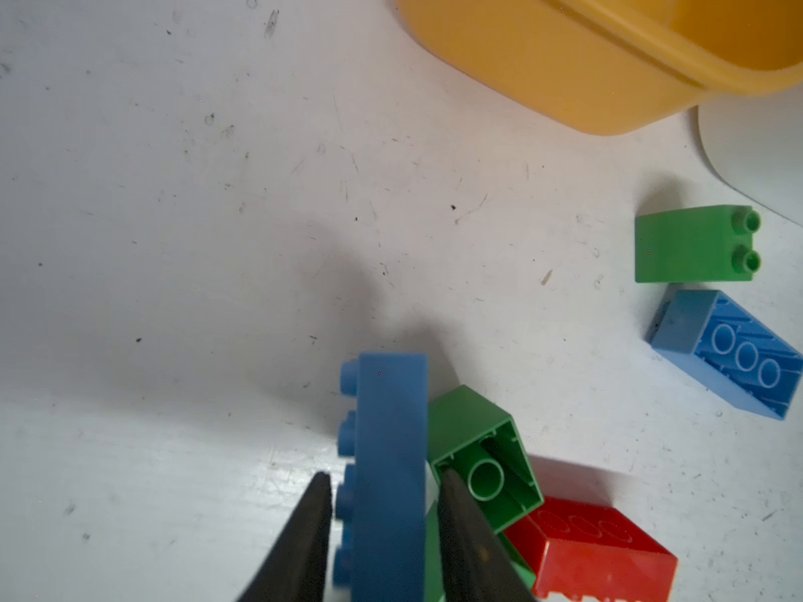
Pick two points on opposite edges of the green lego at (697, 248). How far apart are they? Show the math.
True span: about 3.1 cm
Edges: (696, 208), (699, 282)
Span in pixels = sqrt((699 - 696)^2 + (282 - 208)^2) = 74 px
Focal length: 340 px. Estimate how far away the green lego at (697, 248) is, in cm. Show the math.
Depth = focal length * true span / span in pixels = 340 * 3.1 / 74 = 14.2 cm
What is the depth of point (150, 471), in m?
0.130
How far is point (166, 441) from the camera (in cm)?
13.1
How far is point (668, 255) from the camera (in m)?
0.160
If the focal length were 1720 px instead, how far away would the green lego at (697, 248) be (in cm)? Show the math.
Depth = focal length * true span / span in pixels = 1720 * 3.1 / 74 = 72.1 cm
